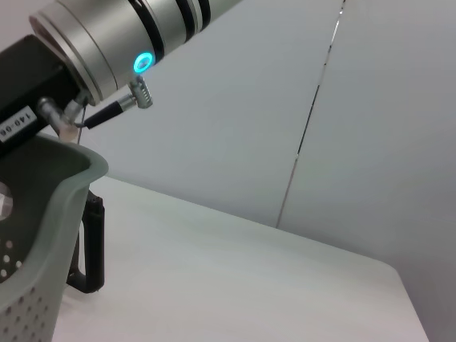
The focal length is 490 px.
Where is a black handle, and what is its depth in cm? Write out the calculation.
Pixel: (88, 283)
Opposite edges: (82, 292), (104, 207)
Size in pixels = sqrt((104 - 82)^2 + (292 - 207)^2) = 88 px
Physical size ≈ 8.4 cm
Distance = focal length * physical size / size in pixels = 490 * 8.4 / 88 = 46.8 cm
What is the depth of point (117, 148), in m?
0.874
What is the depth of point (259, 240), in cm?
75.3
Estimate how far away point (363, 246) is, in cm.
84.0
